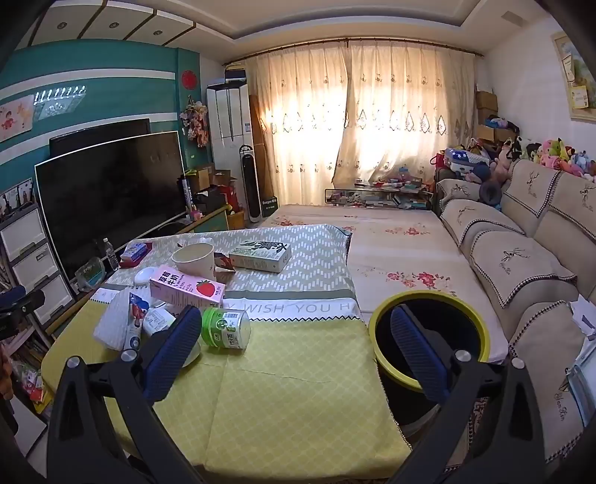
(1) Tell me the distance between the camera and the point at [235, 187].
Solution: 8.4 feet
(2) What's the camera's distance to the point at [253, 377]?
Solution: 0.8 feet
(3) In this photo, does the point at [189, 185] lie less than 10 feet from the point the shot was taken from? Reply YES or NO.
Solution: YES
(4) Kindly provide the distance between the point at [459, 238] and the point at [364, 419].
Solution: 5.4 feet
